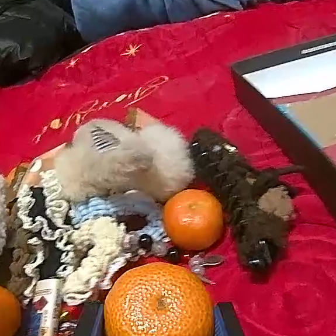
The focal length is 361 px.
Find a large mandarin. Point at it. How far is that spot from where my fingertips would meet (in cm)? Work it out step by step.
Where the fingertips would meet: at (160, 319), depth ≈ 12.9 cm
Large mandarin: at (160, 318), depth ≈ 10.7 cm
Ahead = object depth − fingertip depth = 10.7 − 12.9 = -2.2 cm
Right of the fingertips ≈ 0.0 cm
Down from the fingertips ≈ -0.6 cm
Total distance = √(ahead² + right² + down²) = √((-2.2)² + 0.0² + (-0.6)²) = 2.3 cm
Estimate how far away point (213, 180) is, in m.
0.233
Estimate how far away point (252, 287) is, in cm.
18.1
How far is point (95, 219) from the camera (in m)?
0.222
